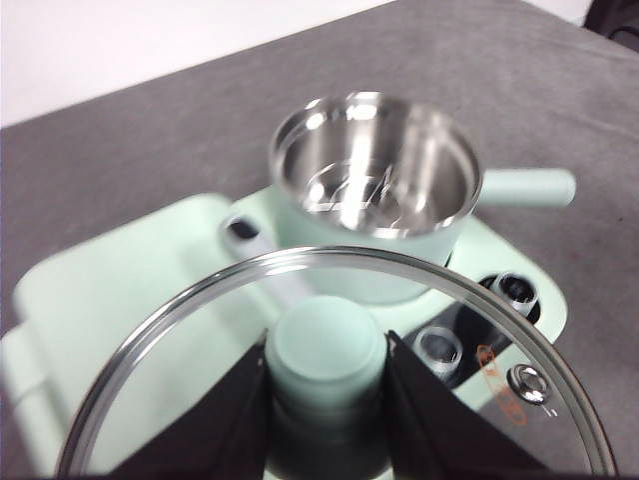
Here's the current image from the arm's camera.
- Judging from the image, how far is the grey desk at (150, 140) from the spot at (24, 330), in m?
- Best guess: 0.302m.
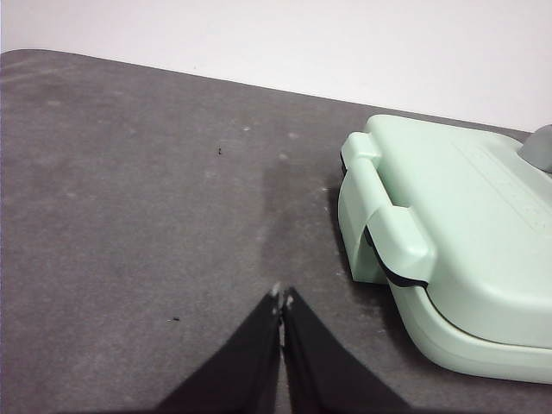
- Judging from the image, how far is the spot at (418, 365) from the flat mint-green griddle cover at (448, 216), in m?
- Best guess: 0.097m.
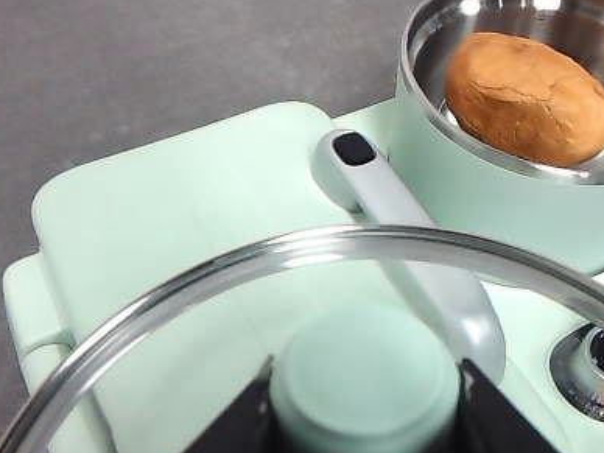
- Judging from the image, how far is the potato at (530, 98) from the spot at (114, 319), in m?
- Best guess: 0.248m.
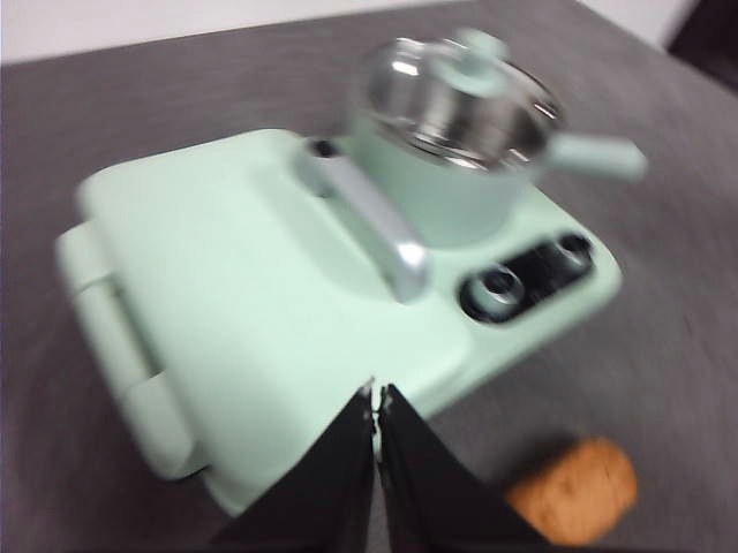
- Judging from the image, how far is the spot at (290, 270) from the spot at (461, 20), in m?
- Best guess: 0.664m.
